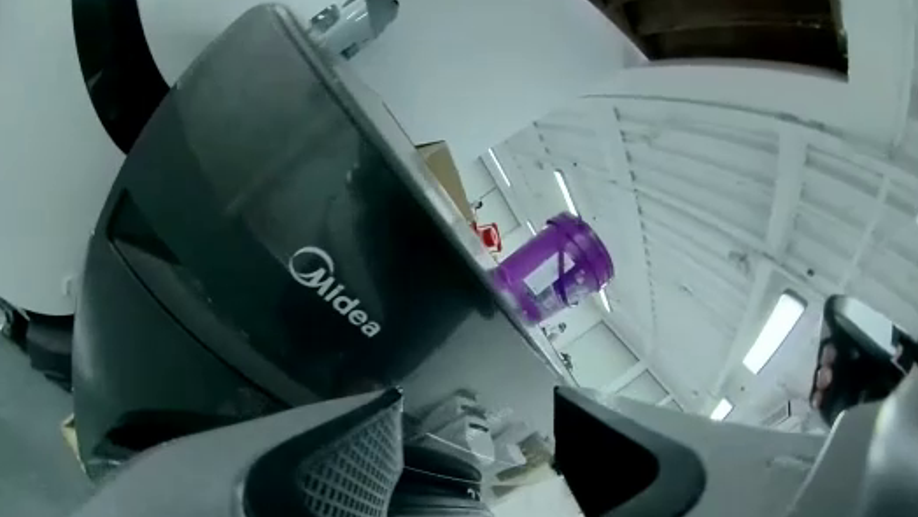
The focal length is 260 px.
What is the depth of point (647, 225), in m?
3.032
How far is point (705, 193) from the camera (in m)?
1.904
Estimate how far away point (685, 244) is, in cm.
253.9
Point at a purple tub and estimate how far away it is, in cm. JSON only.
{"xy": [550, 263], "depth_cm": 43.2}
